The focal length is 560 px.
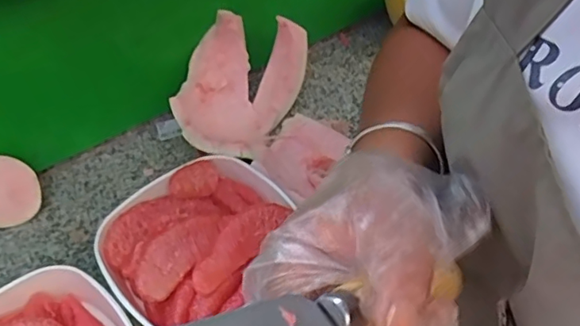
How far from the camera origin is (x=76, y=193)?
605 millimetres

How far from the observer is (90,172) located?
2.041ft

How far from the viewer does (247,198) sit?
1.740 ft

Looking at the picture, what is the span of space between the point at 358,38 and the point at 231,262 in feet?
1.249

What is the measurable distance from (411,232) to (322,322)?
46 millimetres

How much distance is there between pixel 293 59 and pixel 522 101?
1.384 ft

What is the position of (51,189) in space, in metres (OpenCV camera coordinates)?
(-0.258, 0.029, 0.609)

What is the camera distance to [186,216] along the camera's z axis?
0.497m

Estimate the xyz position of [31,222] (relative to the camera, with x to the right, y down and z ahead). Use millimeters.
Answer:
(-267, 62, 581)

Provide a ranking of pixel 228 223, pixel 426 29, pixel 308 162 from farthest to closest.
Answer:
pixel 308 162
pixel 228 223
pixel 426 29

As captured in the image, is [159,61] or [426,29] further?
[159,61]

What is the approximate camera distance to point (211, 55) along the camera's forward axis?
0.614 meters

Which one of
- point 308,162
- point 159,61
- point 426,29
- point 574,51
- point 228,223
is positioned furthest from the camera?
point 159,61

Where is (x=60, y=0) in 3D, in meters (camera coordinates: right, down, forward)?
(-0.199, -0.141, 0.495)

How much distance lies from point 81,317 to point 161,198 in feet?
0.410

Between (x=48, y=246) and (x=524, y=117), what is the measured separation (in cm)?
48.7

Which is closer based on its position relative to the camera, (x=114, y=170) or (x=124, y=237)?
(x=124, y=237)

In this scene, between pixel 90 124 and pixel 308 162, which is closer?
pixel 308 162

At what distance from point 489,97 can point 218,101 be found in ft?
1.397

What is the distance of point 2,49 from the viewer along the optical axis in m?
0.519

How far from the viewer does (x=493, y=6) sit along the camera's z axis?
235 mm

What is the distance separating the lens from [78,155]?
0.630 meters

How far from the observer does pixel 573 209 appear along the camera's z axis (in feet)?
0.656
